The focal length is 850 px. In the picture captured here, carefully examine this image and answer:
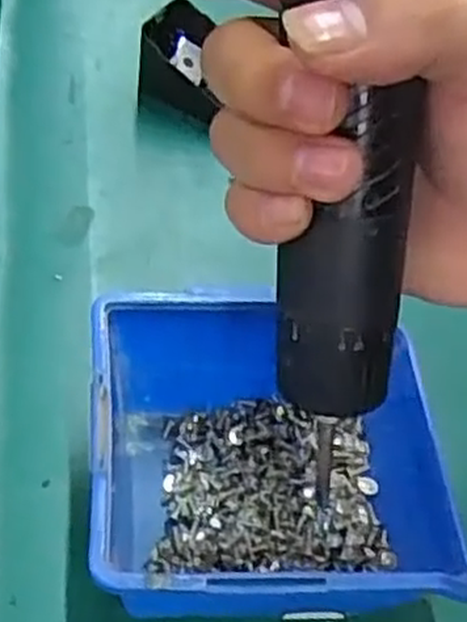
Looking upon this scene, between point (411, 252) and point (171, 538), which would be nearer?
point (411, 252)

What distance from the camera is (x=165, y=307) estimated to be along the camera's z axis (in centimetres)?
31.0

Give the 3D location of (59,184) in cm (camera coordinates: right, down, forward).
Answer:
(-8.7, -6.3, 42.1)

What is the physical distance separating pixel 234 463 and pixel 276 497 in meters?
0.023

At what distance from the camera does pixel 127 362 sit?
325mm

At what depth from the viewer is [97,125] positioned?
461 mm

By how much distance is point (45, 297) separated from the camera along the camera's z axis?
0.384 meters

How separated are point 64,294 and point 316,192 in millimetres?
201

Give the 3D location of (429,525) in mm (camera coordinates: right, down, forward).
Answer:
(66, 73, 296)

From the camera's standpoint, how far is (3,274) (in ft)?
1.265

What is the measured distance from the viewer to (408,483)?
30.8cm

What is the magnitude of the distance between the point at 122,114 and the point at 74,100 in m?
0.029

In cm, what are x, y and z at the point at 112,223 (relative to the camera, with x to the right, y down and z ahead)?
(-5.9, -4.2, 41.3)

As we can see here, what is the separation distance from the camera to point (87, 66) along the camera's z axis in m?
0.492

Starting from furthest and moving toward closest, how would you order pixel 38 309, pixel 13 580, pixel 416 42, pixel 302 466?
pixel 38 309 → pixel 302 466 → pixel 13 580 → pixel 416 42

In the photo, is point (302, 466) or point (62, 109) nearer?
point (302, 466)

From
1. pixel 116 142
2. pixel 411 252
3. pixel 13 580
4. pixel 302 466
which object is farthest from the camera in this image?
pixel 116 142

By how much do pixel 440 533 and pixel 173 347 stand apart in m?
0.114

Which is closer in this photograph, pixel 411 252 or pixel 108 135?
pixel 411 252

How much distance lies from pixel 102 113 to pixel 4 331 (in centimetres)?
15.8

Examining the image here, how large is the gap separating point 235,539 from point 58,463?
7.6 centimetres

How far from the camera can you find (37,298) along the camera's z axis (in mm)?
382

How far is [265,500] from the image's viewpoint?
31.6 centimetres
